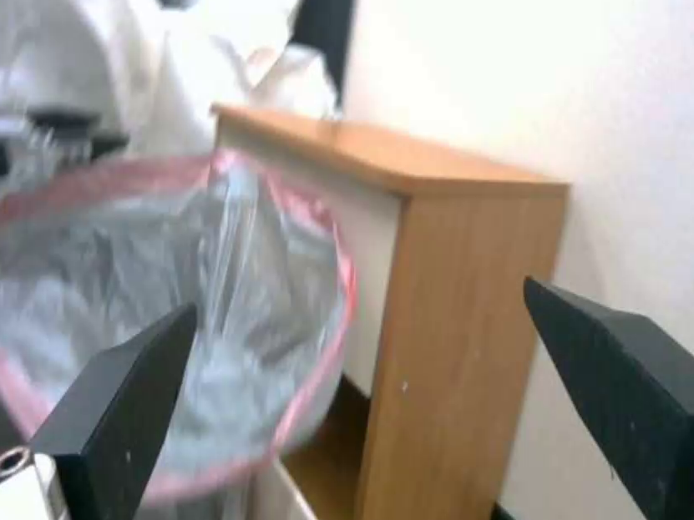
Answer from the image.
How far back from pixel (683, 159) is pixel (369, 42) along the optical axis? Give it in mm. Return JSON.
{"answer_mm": 349}

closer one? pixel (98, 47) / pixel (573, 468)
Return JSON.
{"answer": "pixel (98, 47)"}

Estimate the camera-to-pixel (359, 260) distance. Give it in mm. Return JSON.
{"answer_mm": 385}

